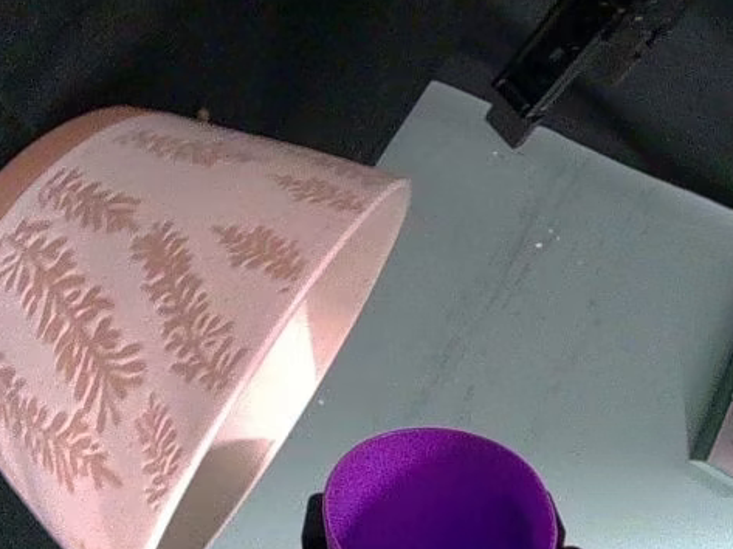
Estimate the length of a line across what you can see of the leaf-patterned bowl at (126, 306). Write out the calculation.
Real span: about 10.0 cm
Edge pixels: (15, 491), (252, 136)
Span in the image = sqrt((252 - 15)^2 + (491 - 136)^2) = 427 px
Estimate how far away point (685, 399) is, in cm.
78.7
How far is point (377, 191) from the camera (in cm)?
14.2
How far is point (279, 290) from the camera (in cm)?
11.8
